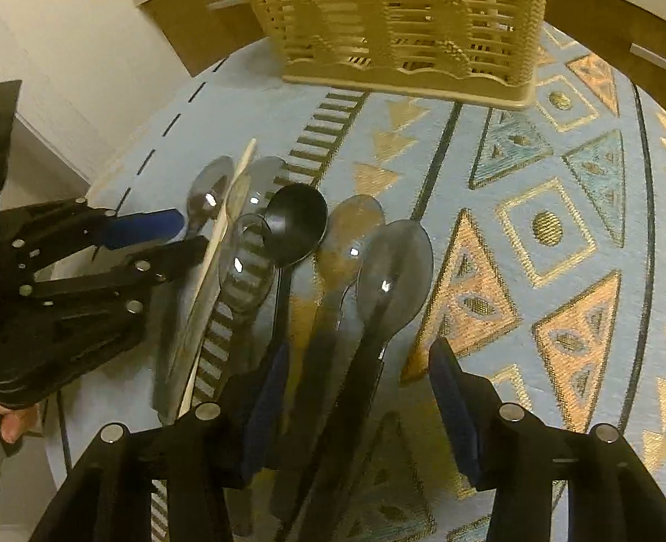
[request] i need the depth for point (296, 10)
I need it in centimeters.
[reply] roughly 16.2 cm
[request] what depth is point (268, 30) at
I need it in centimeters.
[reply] roughly 18.9 cm
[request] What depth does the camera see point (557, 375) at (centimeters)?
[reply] roughly 12.0 cm
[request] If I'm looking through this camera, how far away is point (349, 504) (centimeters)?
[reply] roughly 12.6 cm
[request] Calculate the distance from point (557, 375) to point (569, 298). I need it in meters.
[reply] roughly 0.036 m
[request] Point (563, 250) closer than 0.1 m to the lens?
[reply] no
